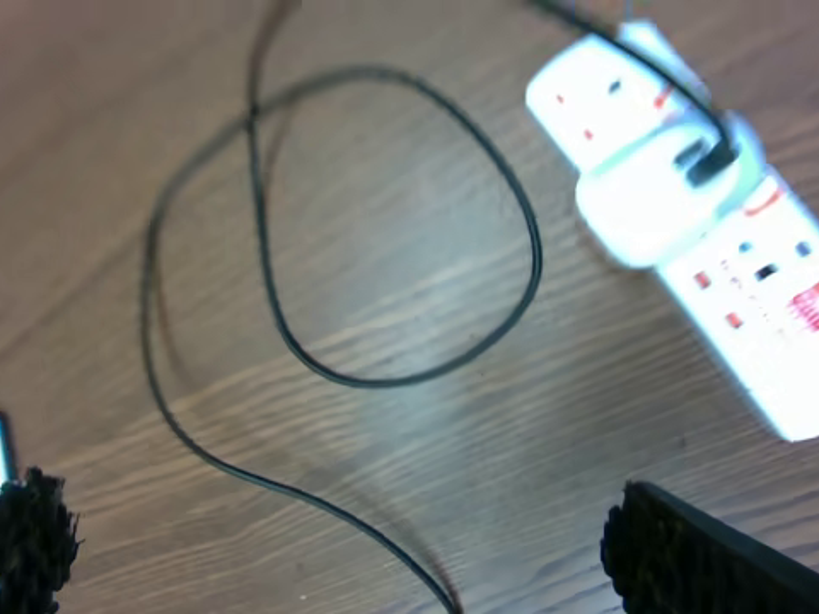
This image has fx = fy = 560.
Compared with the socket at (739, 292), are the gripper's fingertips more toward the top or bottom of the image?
bottom
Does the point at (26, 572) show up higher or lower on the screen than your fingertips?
lower
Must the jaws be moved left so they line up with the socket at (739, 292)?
no
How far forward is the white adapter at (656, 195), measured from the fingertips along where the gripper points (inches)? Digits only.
6
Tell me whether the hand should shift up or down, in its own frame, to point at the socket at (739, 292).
down
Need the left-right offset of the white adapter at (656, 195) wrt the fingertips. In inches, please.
right: 5
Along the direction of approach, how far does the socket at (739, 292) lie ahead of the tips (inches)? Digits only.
6
